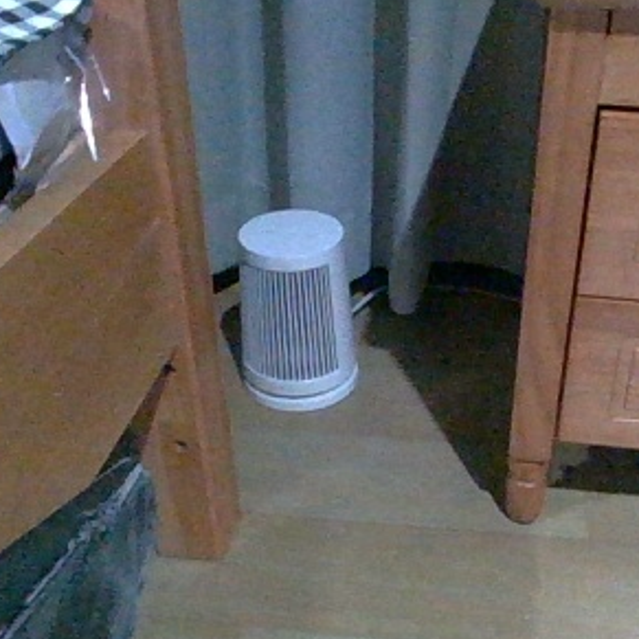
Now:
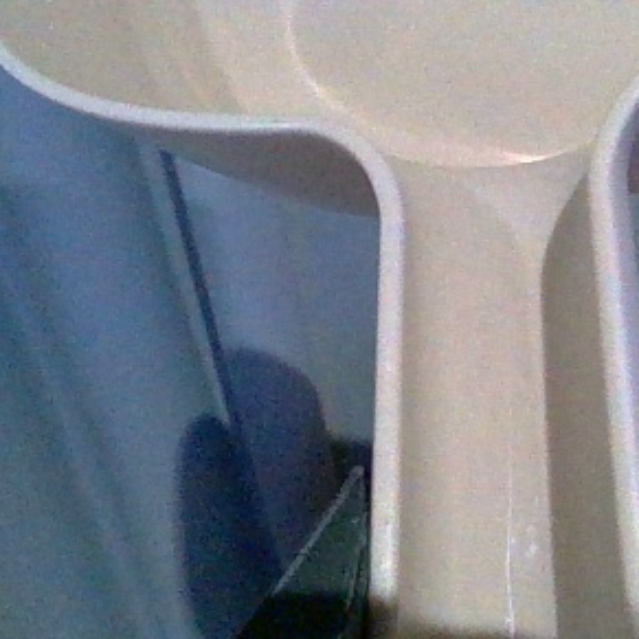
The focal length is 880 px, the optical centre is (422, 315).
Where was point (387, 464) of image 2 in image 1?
moved
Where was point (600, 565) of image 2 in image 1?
moved
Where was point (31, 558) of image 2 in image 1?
hidden
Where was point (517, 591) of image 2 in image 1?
out of view
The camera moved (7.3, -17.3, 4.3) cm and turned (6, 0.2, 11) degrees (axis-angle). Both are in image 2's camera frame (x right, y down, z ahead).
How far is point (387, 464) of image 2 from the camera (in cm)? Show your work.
In image 1: it moved, so can't triangulate
Depth ≈ 8.5 cm
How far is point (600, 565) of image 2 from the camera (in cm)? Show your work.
In image 1: it moved, so can't triangulate
Depth ≈ 8.2 cm
